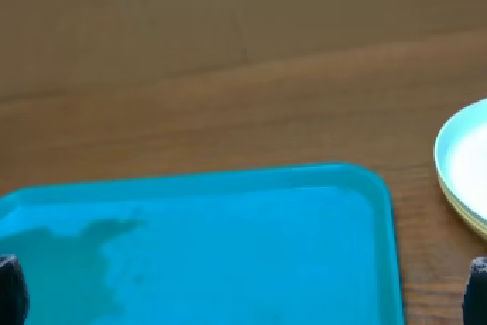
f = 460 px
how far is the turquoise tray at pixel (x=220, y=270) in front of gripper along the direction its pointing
19.4 cm
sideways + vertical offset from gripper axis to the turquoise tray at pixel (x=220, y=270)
1.8 cm to the left; 18.0 cm down
